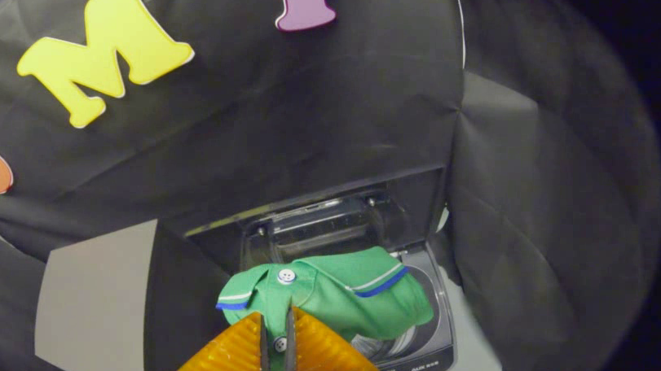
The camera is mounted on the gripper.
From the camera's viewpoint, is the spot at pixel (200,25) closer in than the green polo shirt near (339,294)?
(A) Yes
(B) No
(B)
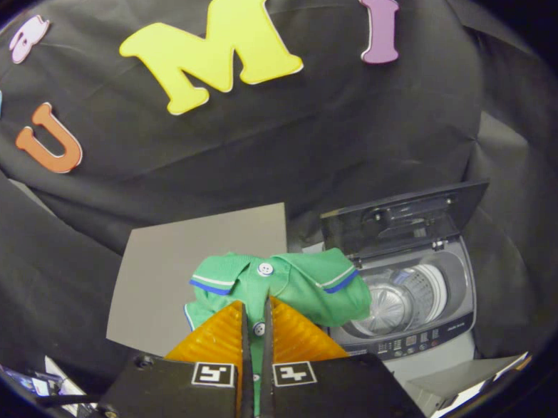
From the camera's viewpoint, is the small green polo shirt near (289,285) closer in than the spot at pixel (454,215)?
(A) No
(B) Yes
(B)
